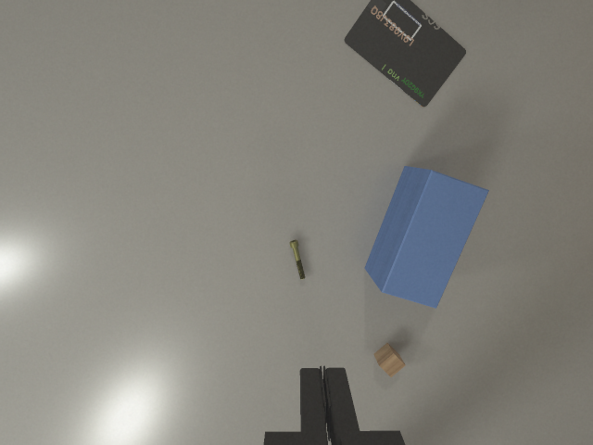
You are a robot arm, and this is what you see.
distance from camera to the card located at (406, 46)? Report lengths in inches.

It's roughly 11 in from the lens.

Please tell me the depth of the cube located at (389, 360) as seen from the camera. Report lengths in inches.

It's about 12 in away.

Quick one: depth of the bolt located at (295, 247)? Report lengths in inches.

That's 12 in.

What's the depth to the block located at (423, 235)? Report lengths in inches.

The camera is 10 in from the block located at (423, 235).

At what distance from the camera does the spot at (142, 48) appear? Report lengths in inches.

10 in, roughly.

What depth would a depth sensor at the camera report for the spot at (463, 184)? Report lengths in inches.

Approximately 10 in.

Judging from the image, how far is the spot at (463, 184) from the bolt located at (295, 247)? Report lengths in inches.

Just about 6 in.

How far does the spot at (427, 58) lie from the point of view of this shot? Report lengths in inches.

About 11 in from the camera.

